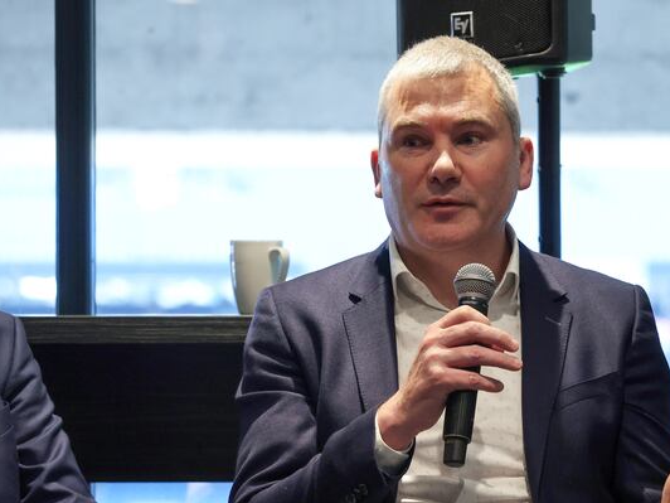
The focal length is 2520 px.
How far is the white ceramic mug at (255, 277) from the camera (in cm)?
585.5
